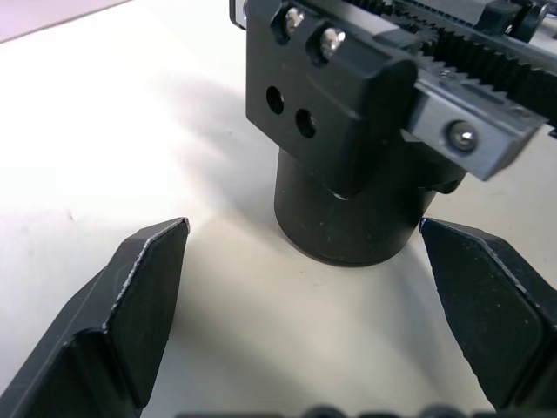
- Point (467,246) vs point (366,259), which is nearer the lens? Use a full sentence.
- In the comparison between point (467,246) and point (366,259), the closer to the camera is point (467,246).
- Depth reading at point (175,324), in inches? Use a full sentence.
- Point (175,324) has a depth from the camera of 3 inches.
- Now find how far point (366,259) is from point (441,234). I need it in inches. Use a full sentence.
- As the crow flies, point (441,234) to point (366,259) is 1 inch.
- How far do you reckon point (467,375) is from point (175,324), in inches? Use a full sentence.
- As the crow flies, point (467,375) to point (175,324) is 3 inches.
